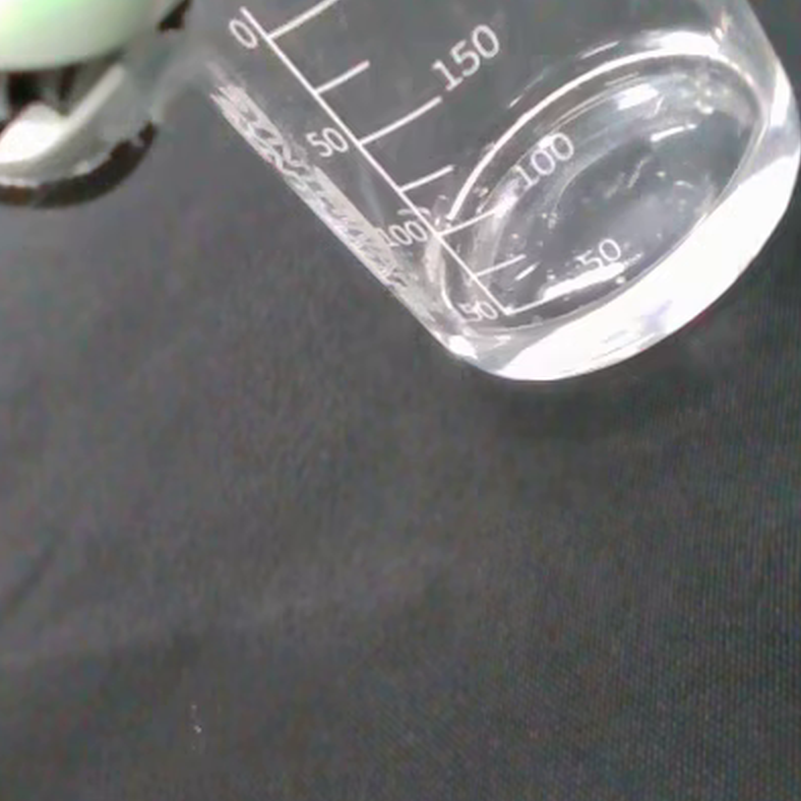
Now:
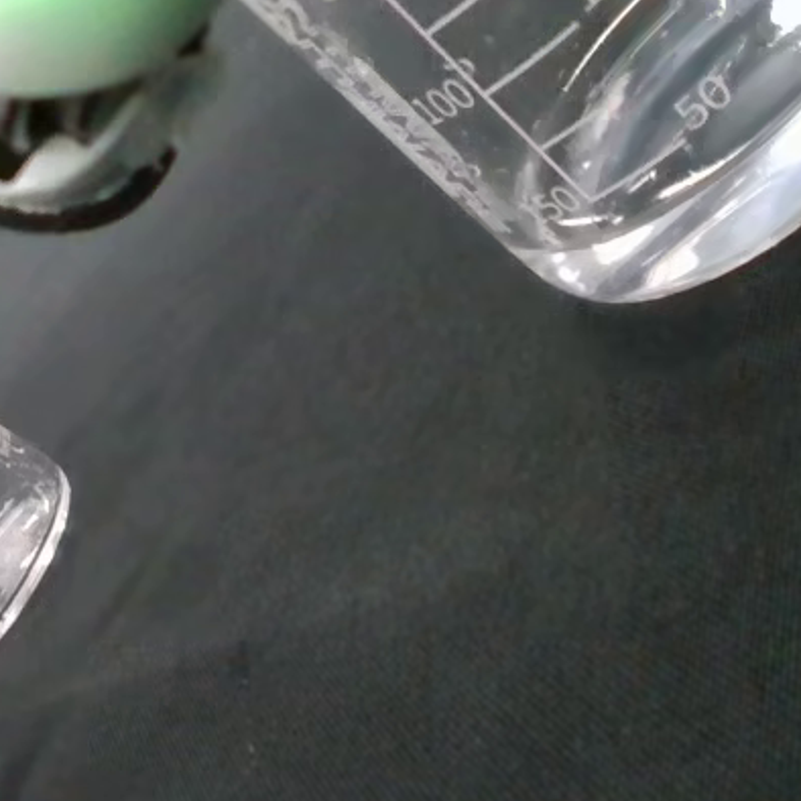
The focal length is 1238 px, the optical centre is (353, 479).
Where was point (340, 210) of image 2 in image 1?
[230, 225]
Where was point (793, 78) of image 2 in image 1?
[665, 236]
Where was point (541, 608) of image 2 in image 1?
[458, 632]
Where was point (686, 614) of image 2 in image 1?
[577, 649]
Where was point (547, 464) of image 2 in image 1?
[455, 509]
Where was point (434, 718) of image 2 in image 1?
[370, 714]
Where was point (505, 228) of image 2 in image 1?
[429, 316]
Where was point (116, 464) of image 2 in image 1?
[7, 443]
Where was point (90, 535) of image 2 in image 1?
out of view
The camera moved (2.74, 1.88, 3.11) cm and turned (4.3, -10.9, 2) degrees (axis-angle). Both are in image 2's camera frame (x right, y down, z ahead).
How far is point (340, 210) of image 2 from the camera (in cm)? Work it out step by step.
Same point in image 1: (230, 225)
Lens distortion: small
Without the rotation = (230, 225) rotated by (-4.3, 10.9, -2) degrees = (459, 321)
Shift in x = 459 - 340 = 119 px
Pixels from centre = 459 - 353 = 106 px
Depth = (focal length * move right - pixels from centre * move ahead) / shift = (1238 * 2.74 - 106 * 3.11) / 119 = (3392.12 - 329.66) / 119 = 3062.46 / 119 = 25.7 cm
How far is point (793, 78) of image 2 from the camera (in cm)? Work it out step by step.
Same point in image 1: (665, 236)
Lens distortion: small
Without the rotation = (665, 236) rotated by (-4.3, 10.9, -2) degrees = (918, 303)
Shift in y = 303 - 78 = 225 px
Pixels from centre = 303 - 479 = -176 px
Depth = (focal length * move down - pixels from centre * move ahead) / shift = (1238 * 1.88 - (-176) * 3.11) / 225 = (2327.44 - (-547.36)) / 225 = 2874.8 / 225 = 12.8 cm
